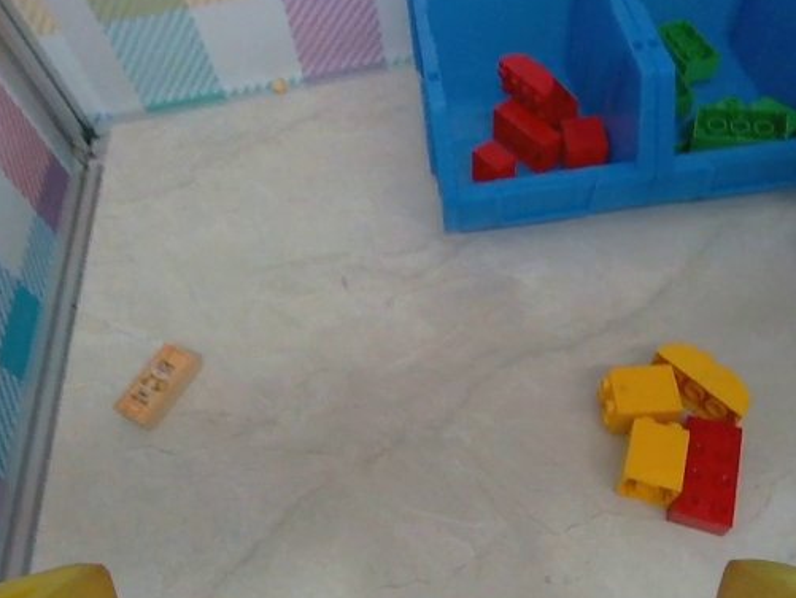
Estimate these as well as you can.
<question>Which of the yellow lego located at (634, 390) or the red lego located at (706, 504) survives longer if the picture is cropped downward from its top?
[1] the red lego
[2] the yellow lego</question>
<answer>1</answer>
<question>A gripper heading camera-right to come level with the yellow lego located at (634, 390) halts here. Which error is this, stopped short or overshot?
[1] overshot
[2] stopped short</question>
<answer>2</answer>
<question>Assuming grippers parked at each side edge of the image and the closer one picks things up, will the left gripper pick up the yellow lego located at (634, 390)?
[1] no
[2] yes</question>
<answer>1</answer>
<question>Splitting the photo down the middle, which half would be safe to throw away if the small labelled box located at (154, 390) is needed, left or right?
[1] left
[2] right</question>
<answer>2</answer>
